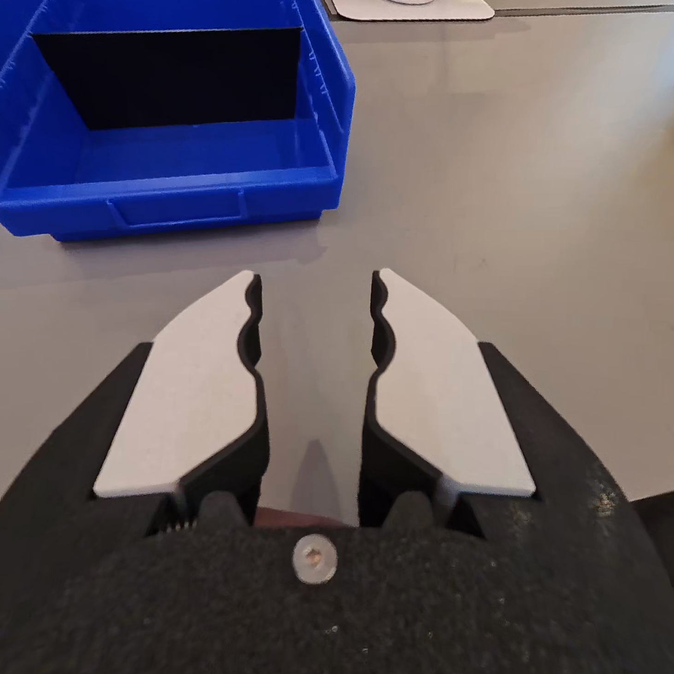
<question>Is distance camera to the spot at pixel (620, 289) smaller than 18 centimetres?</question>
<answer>No</answer>
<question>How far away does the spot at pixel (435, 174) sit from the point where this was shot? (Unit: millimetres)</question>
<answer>311</answer>
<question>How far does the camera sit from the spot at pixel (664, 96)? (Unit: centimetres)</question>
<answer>40.6</answer>
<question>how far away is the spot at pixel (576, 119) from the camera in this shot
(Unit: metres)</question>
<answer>0.371</answer>
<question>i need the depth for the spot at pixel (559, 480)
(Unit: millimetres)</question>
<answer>67</answer>
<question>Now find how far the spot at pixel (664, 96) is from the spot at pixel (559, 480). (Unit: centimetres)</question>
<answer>55.8</answer>
